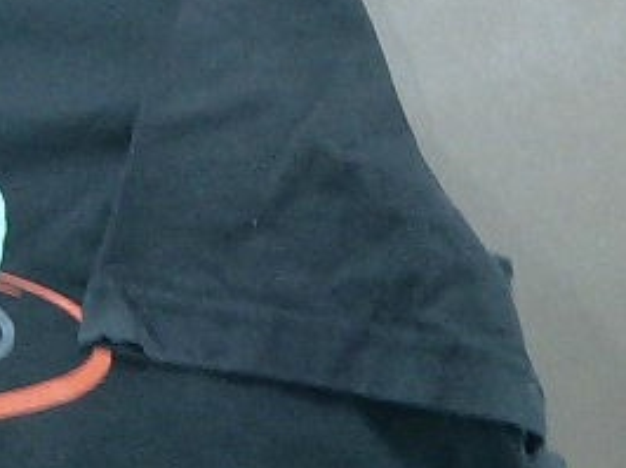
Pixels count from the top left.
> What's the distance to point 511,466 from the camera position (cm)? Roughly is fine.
37
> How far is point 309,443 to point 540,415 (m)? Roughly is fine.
0.08
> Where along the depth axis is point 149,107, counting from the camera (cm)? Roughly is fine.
44
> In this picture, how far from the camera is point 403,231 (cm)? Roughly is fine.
40
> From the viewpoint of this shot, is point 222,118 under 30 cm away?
No.
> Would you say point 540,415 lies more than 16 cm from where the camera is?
Yes.
